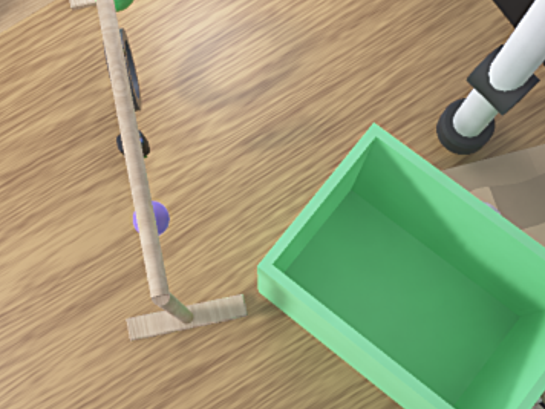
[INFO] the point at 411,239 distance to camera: 38 in
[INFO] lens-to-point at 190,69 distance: 40 in
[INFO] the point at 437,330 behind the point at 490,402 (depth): 6 in
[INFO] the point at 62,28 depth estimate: 41 in
